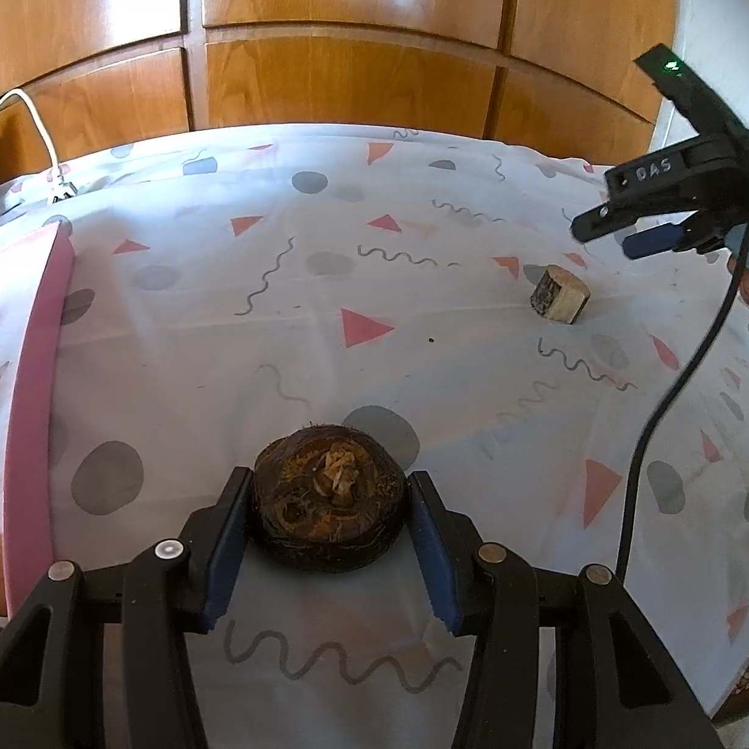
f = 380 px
the dark brown round fruit at (330, 493) measured width: 2 inches
